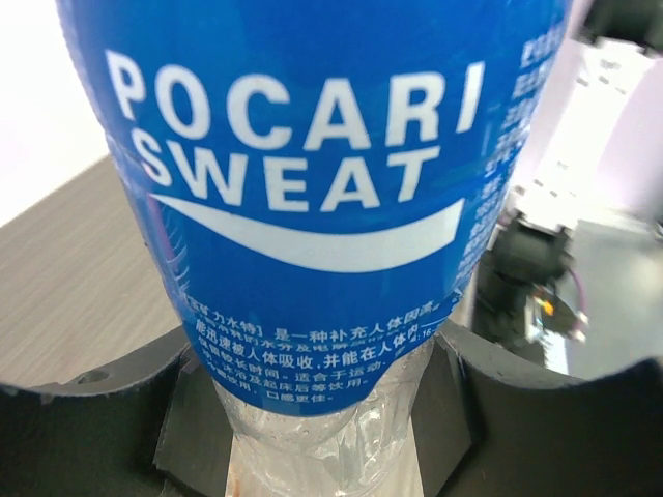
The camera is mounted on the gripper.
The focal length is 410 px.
depth at pixel (397, 273)	6.0 centimeters.
pixel (635, 424) distance from lens	3.7 centimeters.
distance from camera to pixel (461, 395)	7.9 centimeters.
pixel (86, 344) distance from viewpoint	48.4 centimeters.
less depth (pixel (9, 238) vs pixel (219, 346))	Pixel (219, 346).
camera depth of pixel (91, 285)	55.1 centimeters.
